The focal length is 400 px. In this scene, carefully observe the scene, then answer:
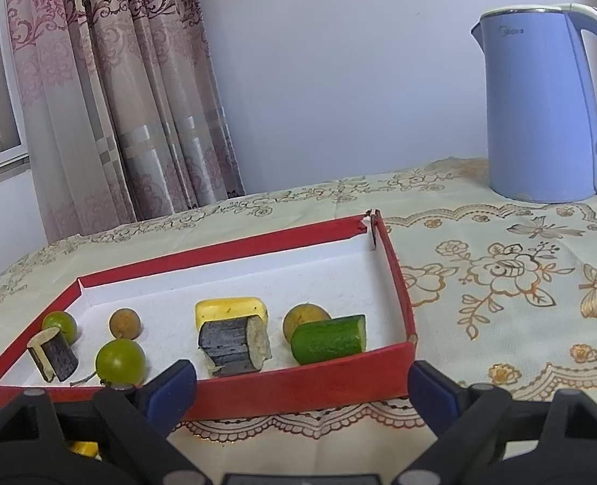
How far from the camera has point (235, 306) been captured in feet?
0.886

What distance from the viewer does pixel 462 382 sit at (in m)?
0.192

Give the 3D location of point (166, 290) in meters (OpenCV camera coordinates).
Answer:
(-0.129, 0.046, 0.375)

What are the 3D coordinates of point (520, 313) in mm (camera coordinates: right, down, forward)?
(145, 44, 230)

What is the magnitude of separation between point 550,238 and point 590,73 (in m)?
0.229

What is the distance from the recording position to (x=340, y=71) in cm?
109.7

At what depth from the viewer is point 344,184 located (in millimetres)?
619

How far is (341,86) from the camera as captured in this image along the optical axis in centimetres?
111.5

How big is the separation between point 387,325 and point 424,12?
973 millimetres

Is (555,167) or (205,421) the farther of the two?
(555,167)

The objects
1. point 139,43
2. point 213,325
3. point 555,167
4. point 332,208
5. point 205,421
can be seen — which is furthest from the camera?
point 139,43

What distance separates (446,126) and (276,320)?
915 mm

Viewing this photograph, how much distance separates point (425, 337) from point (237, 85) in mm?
1248

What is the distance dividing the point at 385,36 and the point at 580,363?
103.4 centimetres

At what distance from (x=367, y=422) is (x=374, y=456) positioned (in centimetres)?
2.2

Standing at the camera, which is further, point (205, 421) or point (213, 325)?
point (213, 325)

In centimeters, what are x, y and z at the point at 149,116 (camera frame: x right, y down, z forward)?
(-38.5, -33.1, 95.8)

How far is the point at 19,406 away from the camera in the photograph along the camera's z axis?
0.219 feet

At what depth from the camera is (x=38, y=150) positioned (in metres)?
0.848

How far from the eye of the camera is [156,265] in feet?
1.228

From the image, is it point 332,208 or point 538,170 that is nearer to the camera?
point 538,170

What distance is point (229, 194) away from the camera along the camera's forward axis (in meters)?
1.344

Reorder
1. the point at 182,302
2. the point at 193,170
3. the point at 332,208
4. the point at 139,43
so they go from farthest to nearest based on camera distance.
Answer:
the point at 193,170, the point at 139,43, the point at 332,208, the point at 182,302
